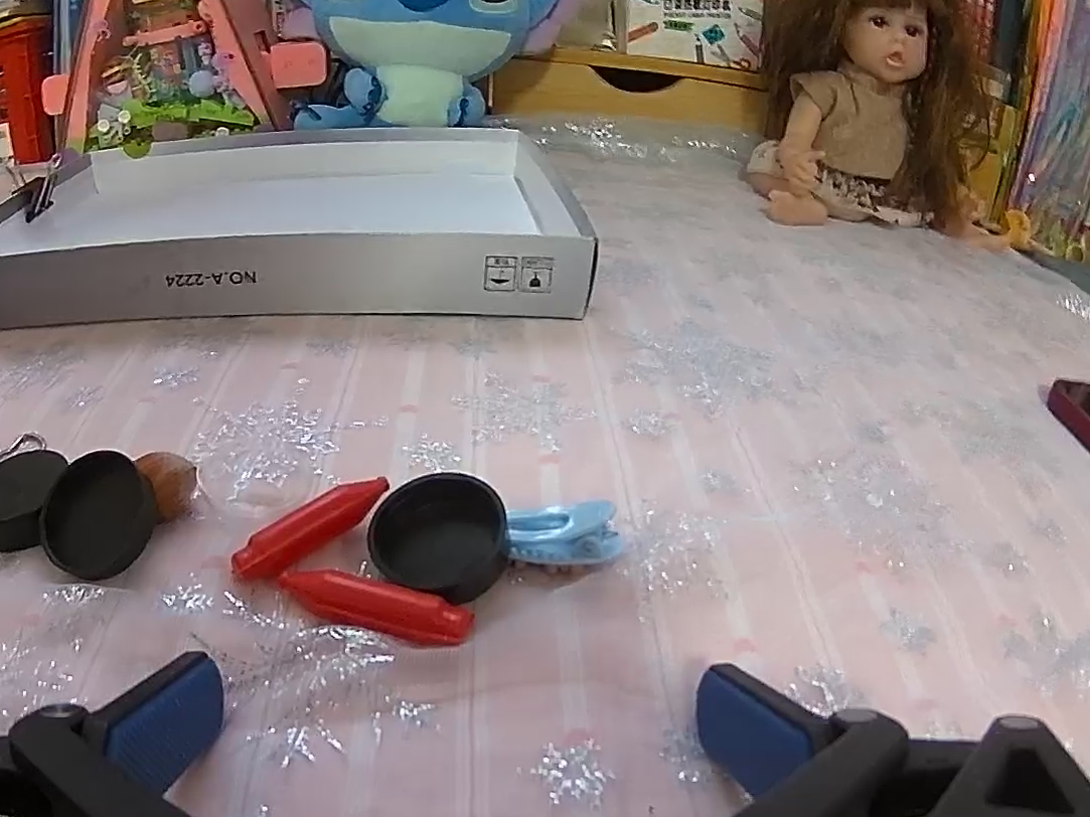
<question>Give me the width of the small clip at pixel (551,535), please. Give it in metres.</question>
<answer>0.016 meters</answer>
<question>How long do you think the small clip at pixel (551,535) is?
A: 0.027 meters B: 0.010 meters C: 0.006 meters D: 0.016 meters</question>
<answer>A: 0.027 meters</answer>
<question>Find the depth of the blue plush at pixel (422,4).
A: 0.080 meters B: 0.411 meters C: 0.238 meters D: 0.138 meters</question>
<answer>B: 0.411 meters</answer>
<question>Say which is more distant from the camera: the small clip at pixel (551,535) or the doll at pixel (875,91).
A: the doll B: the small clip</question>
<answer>A: the doll</answer>
